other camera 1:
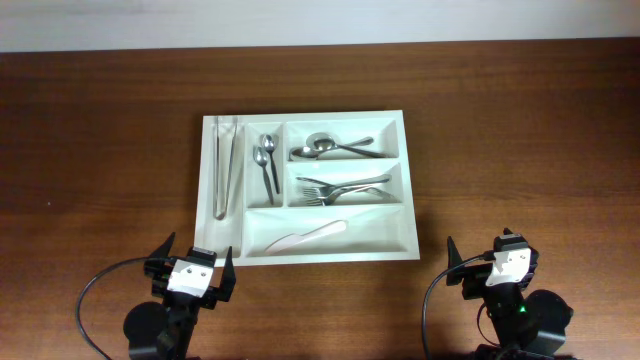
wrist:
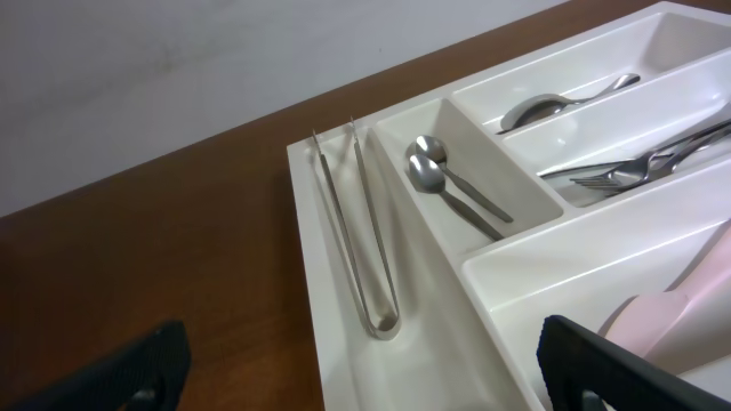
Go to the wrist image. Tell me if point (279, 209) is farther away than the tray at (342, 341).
Yep.
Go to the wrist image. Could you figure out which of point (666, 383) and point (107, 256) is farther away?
Point (107, 256).
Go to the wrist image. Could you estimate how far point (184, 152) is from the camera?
0.584 m.
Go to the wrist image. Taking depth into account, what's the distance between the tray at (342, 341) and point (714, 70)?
0.381 m.
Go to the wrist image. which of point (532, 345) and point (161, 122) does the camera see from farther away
Point (161, 122).
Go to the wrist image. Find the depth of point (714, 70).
0.314 m.
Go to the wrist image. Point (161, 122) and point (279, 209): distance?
0.306 m.
